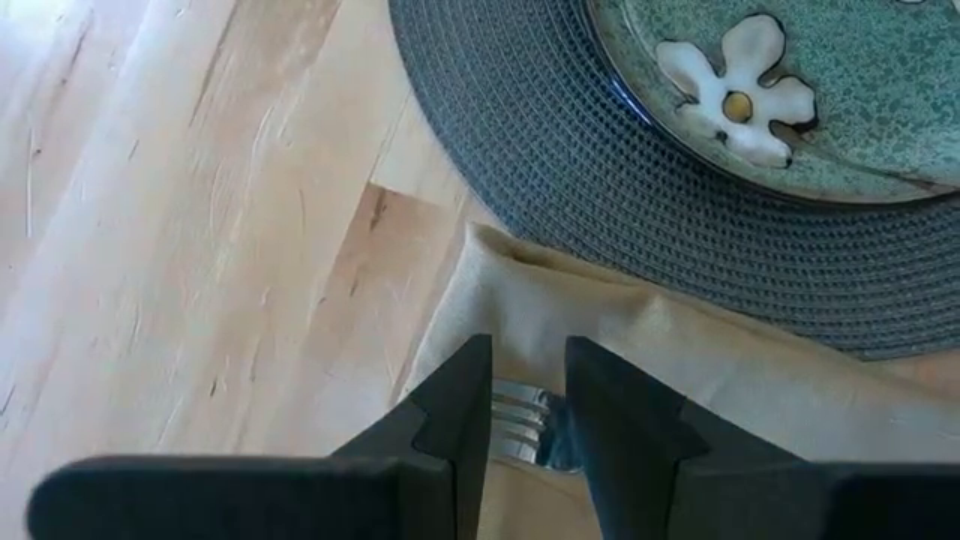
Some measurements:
Which side of the fingers is the green floral plate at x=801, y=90 on, and how far over in m? Roughly is fine. Answer in JSON. Use signs: + is right.
Answer:
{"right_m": 0.13}
What vertical jog, in the end effector's frame, puts the fingertips in line with the green floral plate in m? Roughly is fine. Answer in JSON. Count up as positive.
Answer:
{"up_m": 0.06}
How far off is the green floral plate from whoever took this picture in m? Roughly is fine. Answer in JSON.
Answer:
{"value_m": 0.21}
